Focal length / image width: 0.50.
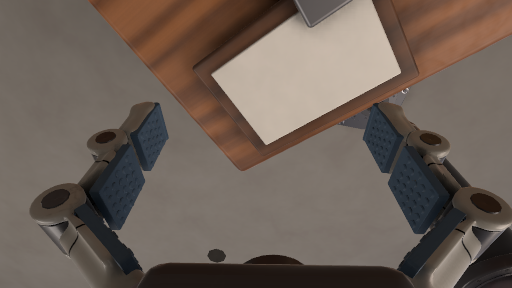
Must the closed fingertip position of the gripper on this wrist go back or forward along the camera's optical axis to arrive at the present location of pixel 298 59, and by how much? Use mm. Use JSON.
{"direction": "forward", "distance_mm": 183}

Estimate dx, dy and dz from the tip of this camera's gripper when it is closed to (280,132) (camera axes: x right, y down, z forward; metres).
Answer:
(0.030, -0.004, 0.240)

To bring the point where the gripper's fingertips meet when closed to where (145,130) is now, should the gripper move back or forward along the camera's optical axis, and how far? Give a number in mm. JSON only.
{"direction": "back", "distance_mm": 21}

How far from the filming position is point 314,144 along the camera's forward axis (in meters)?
1.35

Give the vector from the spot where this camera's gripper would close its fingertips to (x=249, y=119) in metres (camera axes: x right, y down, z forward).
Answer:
(-0.014, -0.022, 0.232)

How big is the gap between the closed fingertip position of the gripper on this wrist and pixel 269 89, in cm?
21.5

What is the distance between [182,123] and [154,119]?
4.101ft

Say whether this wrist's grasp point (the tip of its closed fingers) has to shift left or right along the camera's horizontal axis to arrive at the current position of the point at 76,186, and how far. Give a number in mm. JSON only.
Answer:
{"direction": "left", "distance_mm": 64}

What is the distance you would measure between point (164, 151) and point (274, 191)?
25.94 inches

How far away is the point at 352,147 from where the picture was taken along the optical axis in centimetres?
134.1

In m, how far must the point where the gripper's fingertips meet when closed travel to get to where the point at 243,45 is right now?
0.21

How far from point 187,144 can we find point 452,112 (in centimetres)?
128.4

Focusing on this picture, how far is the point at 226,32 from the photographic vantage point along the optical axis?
34.7cm

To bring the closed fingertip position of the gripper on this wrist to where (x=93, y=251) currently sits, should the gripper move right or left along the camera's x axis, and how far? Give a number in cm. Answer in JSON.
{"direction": "left", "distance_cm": 4.8}

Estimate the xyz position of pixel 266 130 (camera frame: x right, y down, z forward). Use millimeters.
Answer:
(15, -19, 379)

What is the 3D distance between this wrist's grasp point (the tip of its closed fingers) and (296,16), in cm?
20.8

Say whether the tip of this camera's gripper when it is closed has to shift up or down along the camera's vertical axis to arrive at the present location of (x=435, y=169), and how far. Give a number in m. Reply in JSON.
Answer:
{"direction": "down", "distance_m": 0.022}

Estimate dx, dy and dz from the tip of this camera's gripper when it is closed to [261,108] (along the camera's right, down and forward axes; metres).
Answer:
(0.003, -0.036, 0.221)

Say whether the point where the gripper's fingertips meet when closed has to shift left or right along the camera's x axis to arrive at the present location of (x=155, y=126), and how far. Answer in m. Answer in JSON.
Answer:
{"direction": "left", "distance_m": 0.054}

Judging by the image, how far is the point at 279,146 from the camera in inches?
15.73
